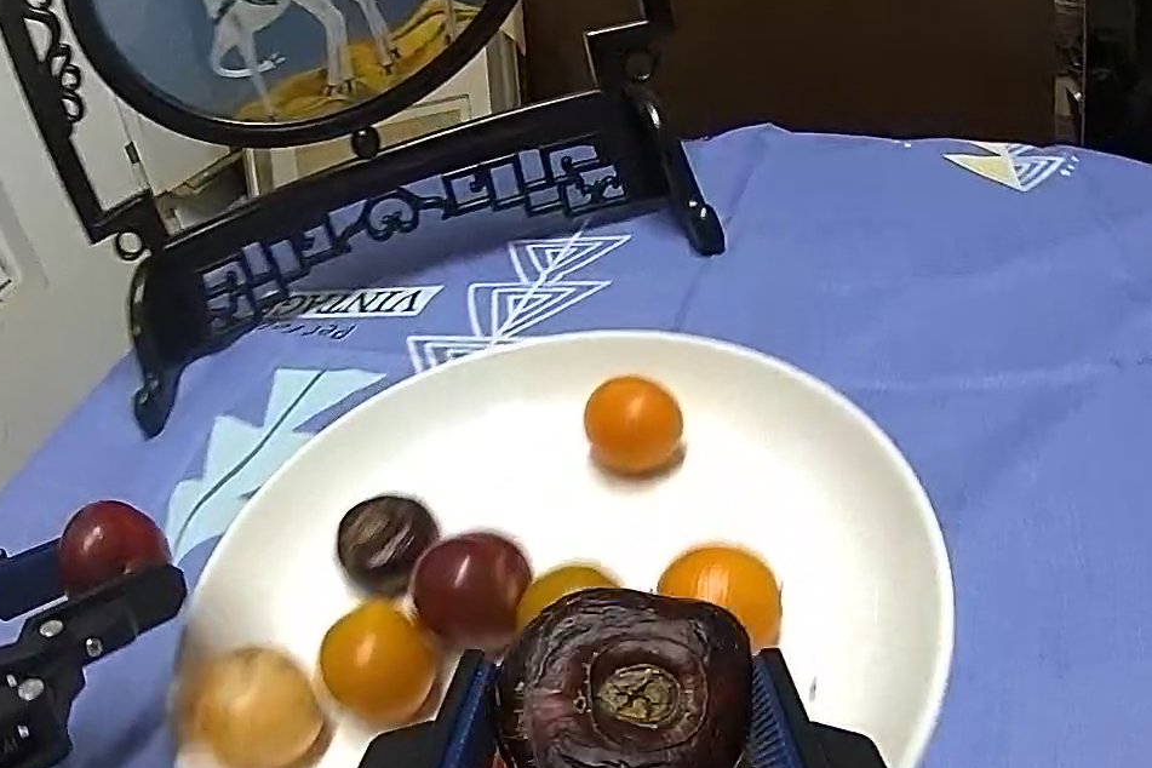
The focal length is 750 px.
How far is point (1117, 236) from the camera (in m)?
0.365
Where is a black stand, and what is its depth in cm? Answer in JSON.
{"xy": [576, 156], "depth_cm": 45.2}
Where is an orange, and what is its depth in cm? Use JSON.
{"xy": [724, 577], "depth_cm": 20.6}
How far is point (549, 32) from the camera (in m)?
1.039
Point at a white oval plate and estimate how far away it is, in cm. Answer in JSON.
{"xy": [785, 473], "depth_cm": 26.5}
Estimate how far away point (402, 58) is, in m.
0.381
